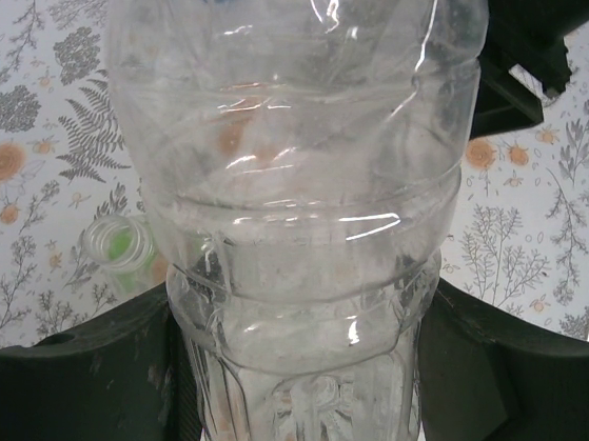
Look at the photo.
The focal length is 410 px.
**Which has the lower depth value, the surface at (x=24, y=267) or the surface at (x=129, y=316)?**
the surface at (x=129, y=316)

**How far back from the lens is the surface at (x=292, y=418)?**
3.1 inches

**Distance of the surface at (x=516, y=122) from the lens?**
10.6 inches

**Determine the distance from the surface at (x=56, y=357) to the surface at (x=276, y=381).**
1.4 inches

**How far from the camera would you say the surface at (x=276, y=381) is?**
3.0 inches

**What distance is the surface at (x=56, y=357) from the camera at?**
2.3 inches

